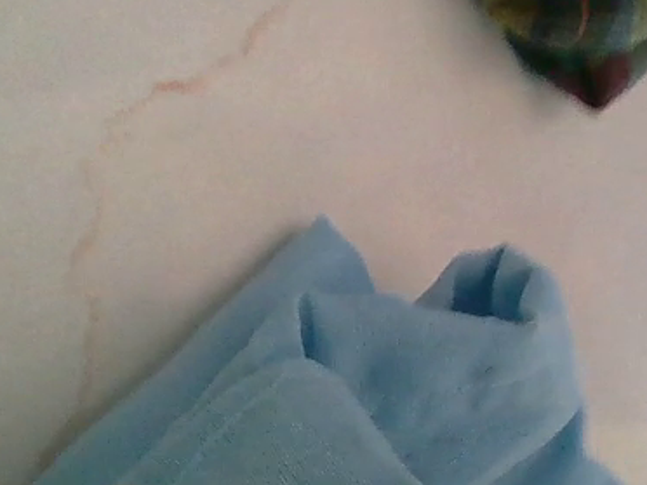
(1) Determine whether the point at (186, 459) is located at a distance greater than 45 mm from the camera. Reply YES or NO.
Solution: YES
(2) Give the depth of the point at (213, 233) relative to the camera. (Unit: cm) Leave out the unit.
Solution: 15.7
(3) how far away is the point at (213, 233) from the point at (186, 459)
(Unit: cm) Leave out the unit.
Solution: 6.5
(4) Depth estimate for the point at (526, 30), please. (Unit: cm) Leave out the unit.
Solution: 20.0
